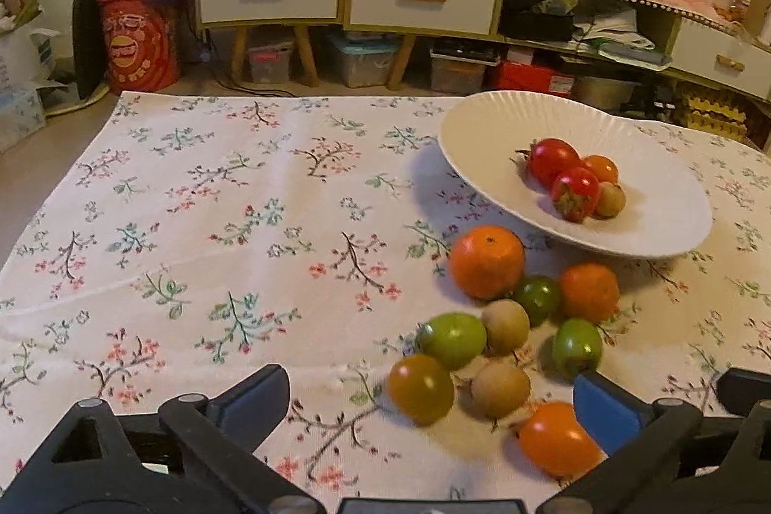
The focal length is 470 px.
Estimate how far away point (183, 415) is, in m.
0.08
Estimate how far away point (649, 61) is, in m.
1.13
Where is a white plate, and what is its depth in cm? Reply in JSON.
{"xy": [666, 220], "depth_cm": 31.1}
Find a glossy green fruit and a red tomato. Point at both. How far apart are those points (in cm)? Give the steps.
Glossy green fruit: at (454, 339), depth ≈ 22.1 cm
Red tomato: at (576, 191), depth ≈ 30.0 cm
Gap in the image plane ≈ 12.1 cm
Depth gap = 30.0 - 22.1 = 7.9 cm
Straight-line distance = √(gap in the image plane² + depth gap²) = √(12.1² + 7.9²) = 14.5 cm
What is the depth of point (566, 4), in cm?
103.8
